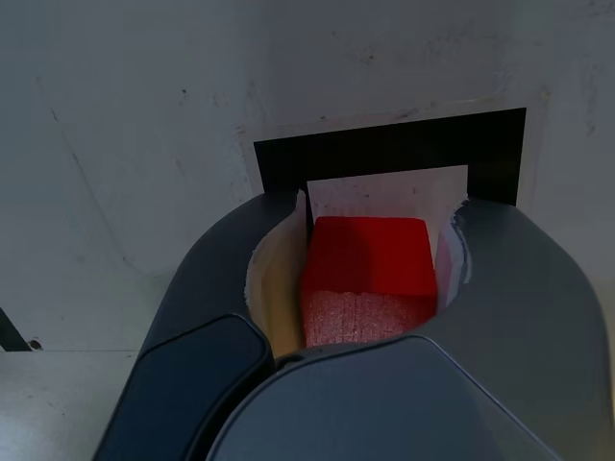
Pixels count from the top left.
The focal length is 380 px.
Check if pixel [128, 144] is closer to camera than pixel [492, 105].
No
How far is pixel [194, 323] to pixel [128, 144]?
Somewhere around 4.3 inches.
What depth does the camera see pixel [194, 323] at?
Approximately 2.9 inches.
